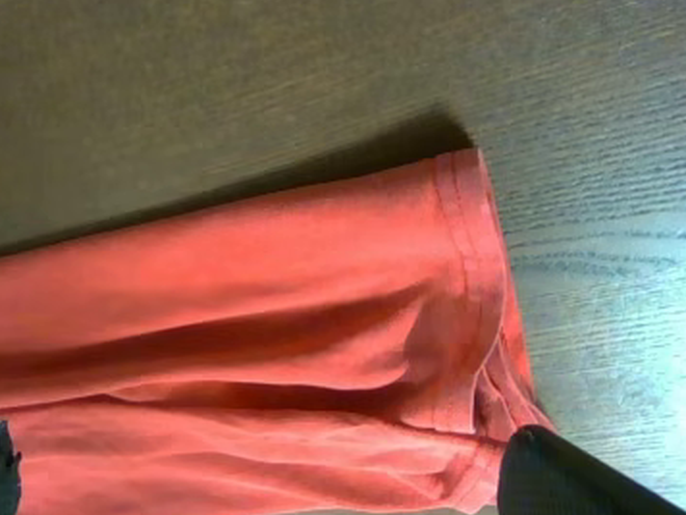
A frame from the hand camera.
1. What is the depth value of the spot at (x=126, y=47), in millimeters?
225 millimeters.
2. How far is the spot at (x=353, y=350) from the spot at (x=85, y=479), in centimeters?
17.1 centimeters.
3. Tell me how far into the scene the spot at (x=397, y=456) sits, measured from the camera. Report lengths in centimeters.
26.9 centimeters.
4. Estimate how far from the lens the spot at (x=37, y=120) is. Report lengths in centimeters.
24.1 centimeters.
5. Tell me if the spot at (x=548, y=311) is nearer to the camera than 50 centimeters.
Yes.
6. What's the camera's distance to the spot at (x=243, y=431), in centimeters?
26.7 centimeters.
